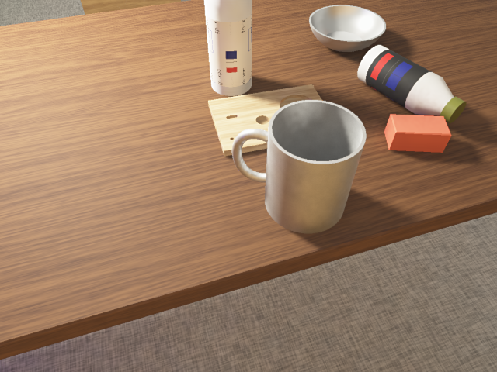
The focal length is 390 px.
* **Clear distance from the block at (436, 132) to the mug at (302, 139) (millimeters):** 92
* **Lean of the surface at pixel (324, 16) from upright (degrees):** 31
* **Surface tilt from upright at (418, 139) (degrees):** 0
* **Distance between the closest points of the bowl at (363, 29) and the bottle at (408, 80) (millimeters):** 37
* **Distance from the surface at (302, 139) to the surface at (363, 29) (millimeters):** 346
